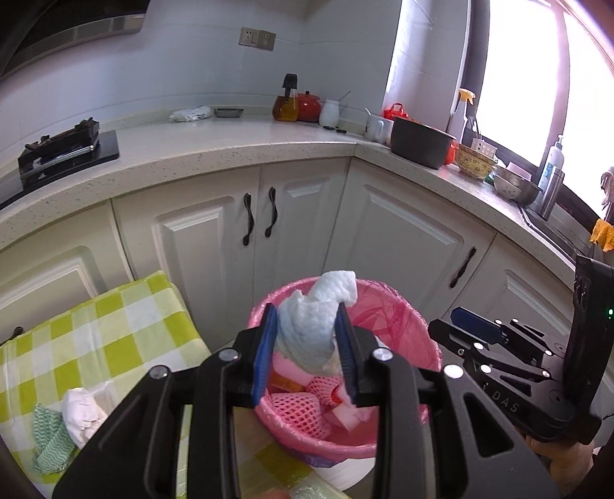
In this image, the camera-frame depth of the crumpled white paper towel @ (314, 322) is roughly 11.0 cm.
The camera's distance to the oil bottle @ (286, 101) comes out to 70.6 cm.
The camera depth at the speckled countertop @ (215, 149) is 33.1 cm.
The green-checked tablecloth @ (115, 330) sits 25.6 cm from the camera.
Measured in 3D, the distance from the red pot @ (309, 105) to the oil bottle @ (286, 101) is 13.1 cm.
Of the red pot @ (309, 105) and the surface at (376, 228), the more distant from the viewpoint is the red pot @ (309, 105).
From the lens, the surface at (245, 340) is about 8.7 cm away.
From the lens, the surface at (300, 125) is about 69.9 cm away.
